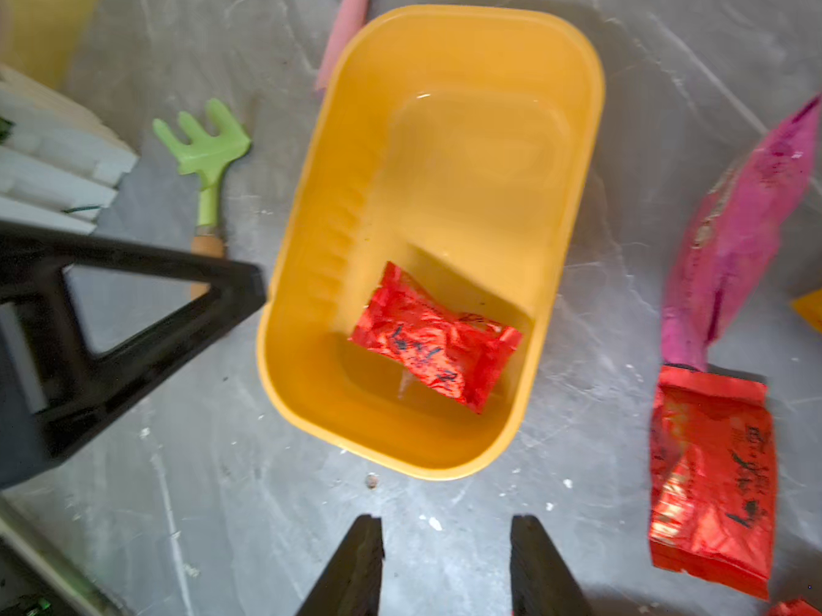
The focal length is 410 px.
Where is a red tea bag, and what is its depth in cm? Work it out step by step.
Location: (456, 350)
Edge pixels: (369, 302), (500, 373)
Apparent size = √((500 - 369)² + (373 - 302)²) = 149 px
True size ≈ 9.2 cm
Depth = focal length · true size / apparent size = 410 · 9.2 / 149 = 25.3 cm
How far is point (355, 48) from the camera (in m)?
0.259
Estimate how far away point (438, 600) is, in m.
0.266
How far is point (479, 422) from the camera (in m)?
0.264
